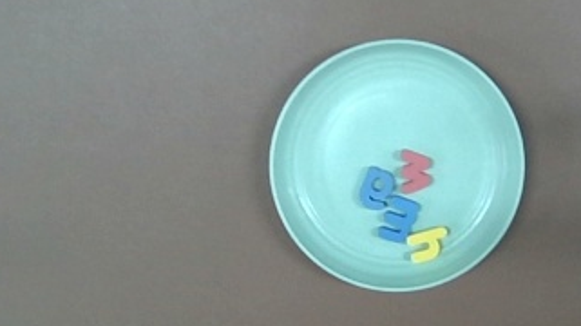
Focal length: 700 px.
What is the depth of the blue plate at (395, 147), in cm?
55.1
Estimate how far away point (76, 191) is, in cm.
56.8
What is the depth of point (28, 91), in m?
0.554
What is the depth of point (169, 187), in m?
0.570
